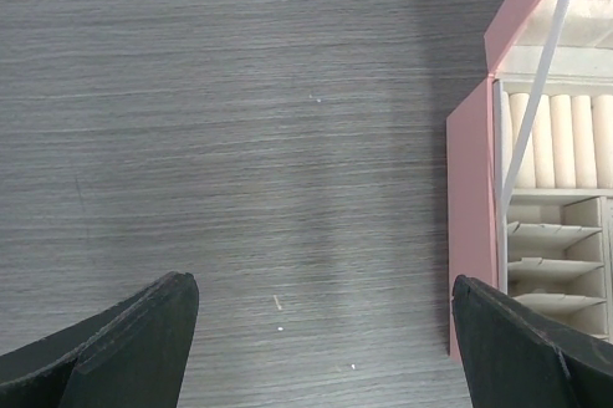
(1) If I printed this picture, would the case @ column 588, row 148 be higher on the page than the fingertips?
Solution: yes
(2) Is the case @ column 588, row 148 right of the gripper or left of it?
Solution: right
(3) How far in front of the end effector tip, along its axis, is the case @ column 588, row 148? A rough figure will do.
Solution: 138 millimeters
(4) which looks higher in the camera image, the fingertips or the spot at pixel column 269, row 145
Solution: the spot at pixel column 269, row 145
